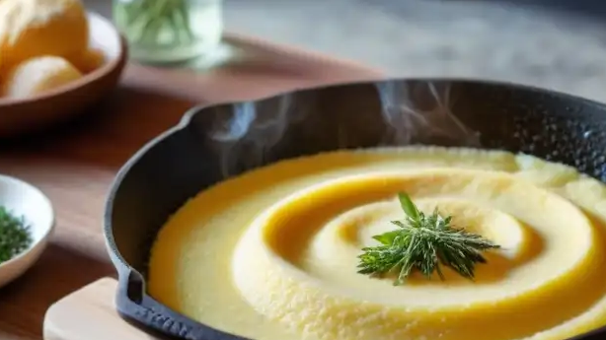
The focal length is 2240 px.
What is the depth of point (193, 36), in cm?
135.1
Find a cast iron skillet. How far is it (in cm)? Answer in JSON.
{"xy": [469, 124], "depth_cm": 112.8}
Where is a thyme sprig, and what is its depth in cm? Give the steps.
Location: (423, 246)
Edge pixels: (361, 250), (497, 244)
Apparent size = √((497 − 361)² + (250 − 244)²) = 136 px
Physical size ≈ 5.9 cm
Distance = focal length × physical size / apparent size = 2240 × 5.9 / 136 = 97.2 cm
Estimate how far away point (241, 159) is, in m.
1.111
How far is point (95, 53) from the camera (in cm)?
129.1
